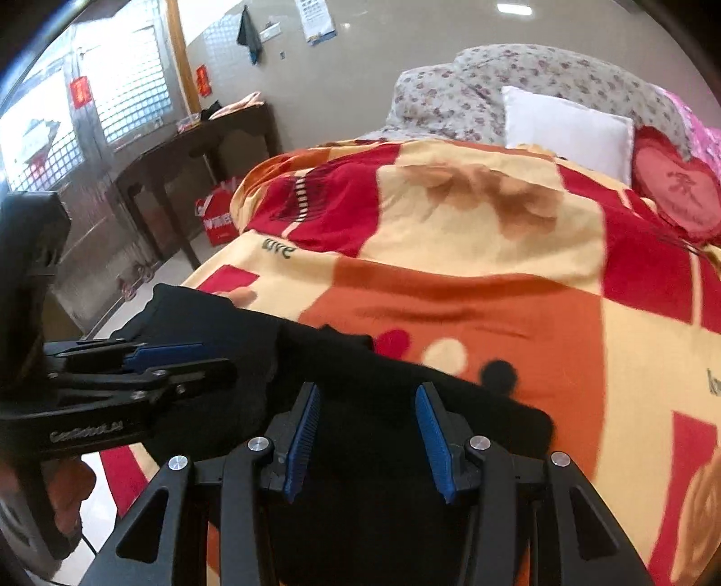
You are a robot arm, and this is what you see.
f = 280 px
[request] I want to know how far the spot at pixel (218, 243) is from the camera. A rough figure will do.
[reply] 160cm
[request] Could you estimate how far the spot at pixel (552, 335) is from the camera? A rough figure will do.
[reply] 18cm
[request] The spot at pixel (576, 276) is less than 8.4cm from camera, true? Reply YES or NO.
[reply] NO
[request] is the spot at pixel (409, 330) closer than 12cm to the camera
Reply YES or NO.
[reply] NO
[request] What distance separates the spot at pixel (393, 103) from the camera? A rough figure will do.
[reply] 76cm
